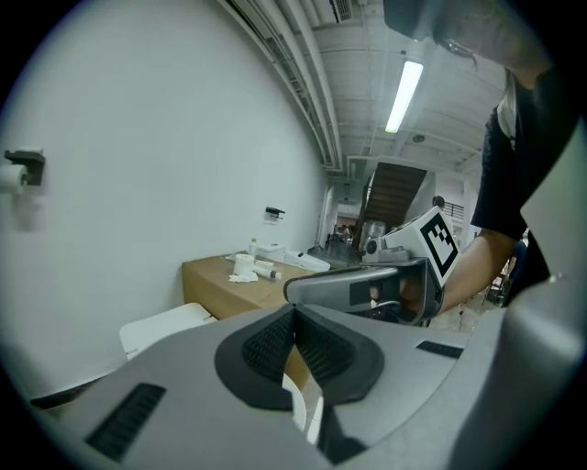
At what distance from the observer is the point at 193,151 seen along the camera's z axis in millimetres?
614

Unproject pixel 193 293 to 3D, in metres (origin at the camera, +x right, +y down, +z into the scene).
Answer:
(-0.520, 0.301, 0.625)

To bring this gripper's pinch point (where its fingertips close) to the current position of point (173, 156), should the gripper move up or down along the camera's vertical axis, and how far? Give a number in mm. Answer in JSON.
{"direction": "up", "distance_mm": 463}

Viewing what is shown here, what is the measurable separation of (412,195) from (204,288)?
4.46 meters

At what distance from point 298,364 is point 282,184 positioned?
1.66 m

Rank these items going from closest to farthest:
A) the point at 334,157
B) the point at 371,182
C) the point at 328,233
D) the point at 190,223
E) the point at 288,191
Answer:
1. the point at 190,223
2. the point at 288,191
3. the point at 334,157
4. the point at 371,182
5. the point at 328,233

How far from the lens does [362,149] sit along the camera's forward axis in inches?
96.67

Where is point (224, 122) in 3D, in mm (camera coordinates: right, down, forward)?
(-446, -763, 717)

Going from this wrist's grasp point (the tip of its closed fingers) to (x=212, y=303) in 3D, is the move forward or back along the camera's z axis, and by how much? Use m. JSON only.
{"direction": "forward", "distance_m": 0.451}

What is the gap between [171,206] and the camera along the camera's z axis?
1.913ft

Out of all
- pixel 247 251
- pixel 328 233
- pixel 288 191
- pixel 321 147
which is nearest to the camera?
pixel 247 251

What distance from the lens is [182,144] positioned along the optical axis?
1.781 ft

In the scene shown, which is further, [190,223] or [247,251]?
[247,251]

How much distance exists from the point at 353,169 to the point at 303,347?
12.534ft

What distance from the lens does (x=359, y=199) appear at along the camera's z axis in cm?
421.0

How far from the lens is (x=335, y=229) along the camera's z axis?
187.02 inches

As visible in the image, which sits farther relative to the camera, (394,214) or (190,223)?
(394,214)

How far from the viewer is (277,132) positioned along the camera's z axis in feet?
4.19

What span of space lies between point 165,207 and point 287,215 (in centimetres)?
148.0

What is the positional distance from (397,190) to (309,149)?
258.2 cm

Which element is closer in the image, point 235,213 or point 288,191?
point 235,213

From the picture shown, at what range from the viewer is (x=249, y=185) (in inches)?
43.98

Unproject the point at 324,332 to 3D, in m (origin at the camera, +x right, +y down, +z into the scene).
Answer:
(0.019, 0.056, 0.071)

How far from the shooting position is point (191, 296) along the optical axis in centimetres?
63.9

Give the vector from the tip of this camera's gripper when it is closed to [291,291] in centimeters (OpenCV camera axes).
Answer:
(-0.8, -0.3, 1.5)

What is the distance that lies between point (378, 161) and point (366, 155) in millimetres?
294

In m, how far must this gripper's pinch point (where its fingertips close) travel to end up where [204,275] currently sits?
0.68
